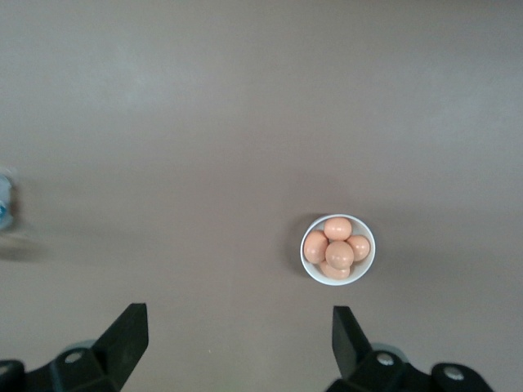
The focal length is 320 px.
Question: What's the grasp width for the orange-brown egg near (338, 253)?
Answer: approximately 4.2 cm

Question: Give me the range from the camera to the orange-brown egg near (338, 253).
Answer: approximately 47.9 cm

